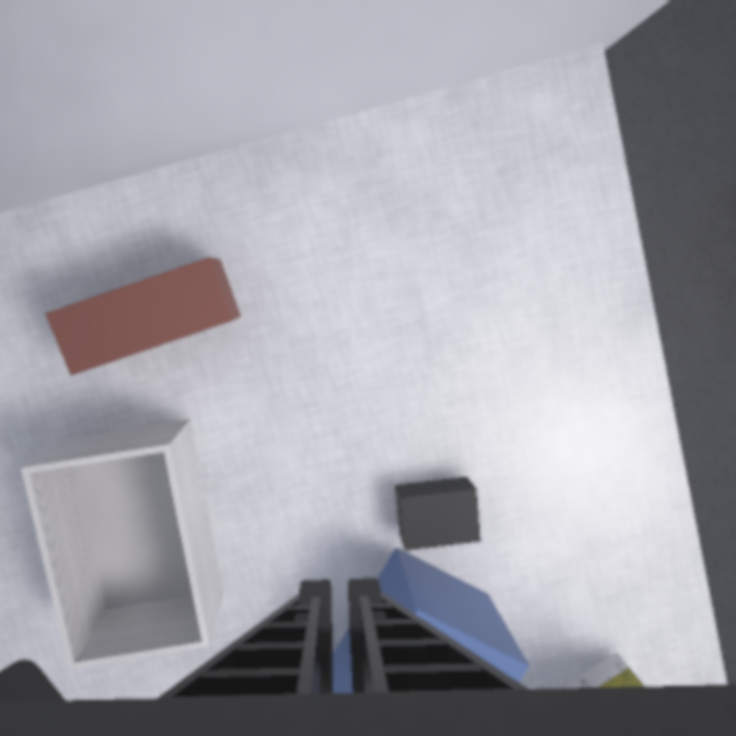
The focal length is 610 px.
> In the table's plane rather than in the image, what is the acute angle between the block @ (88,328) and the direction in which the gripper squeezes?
About 17°
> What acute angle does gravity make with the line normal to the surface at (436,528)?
About 0°
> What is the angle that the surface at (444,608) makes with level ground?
About 90°
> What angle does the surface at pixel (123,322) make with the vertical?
About 90°
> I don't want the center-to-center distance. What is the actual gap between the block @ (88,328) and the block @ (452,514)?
About 0.150 m
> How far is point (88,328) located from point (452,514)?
About 0.245 m
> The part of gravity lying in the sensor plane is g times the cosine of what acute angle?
About 80°
